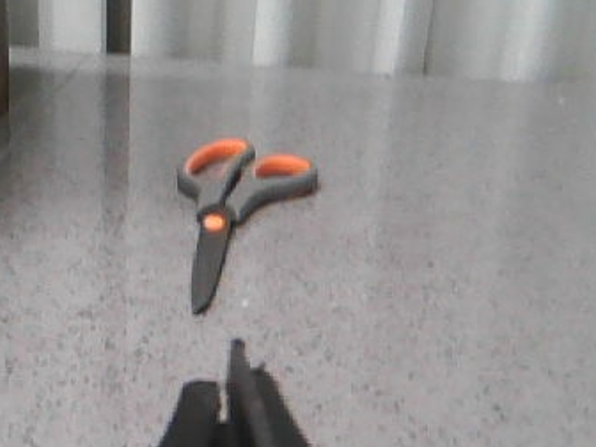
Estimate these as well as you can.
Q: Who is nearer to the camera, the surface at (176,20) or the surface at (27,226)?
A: The surface at (27,226).
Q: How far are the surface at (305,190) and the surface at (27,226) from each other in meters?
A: Approx. 0.159 metres.
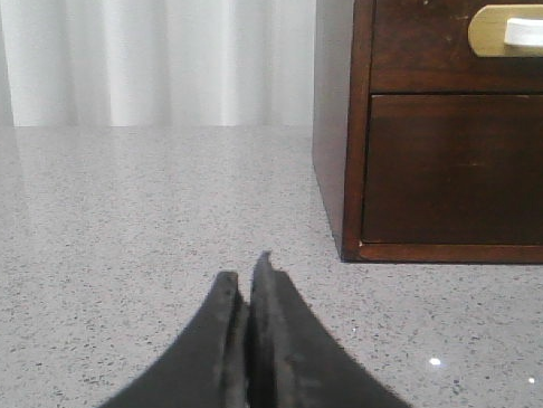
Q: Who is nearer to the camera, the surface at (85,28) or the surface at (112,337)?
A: The surface at (112,337).
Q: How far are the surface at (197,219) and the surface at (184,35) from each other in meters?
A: Approx. 0.371 metres.
